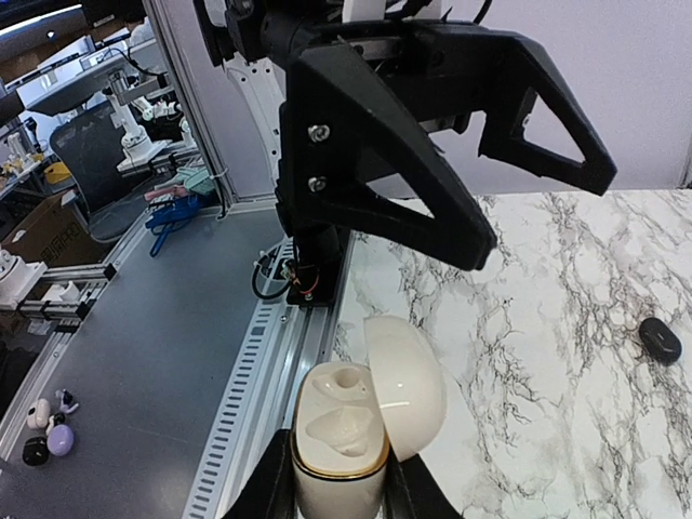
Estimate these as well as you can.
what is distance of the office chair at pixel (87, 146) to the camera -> 178.4 cm, roughly.
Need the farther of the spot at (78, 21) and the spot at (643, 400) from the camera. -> My answer is the spot at (78, 21).
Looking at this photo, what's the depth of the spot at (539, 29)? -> 46.5 cm, roughly.
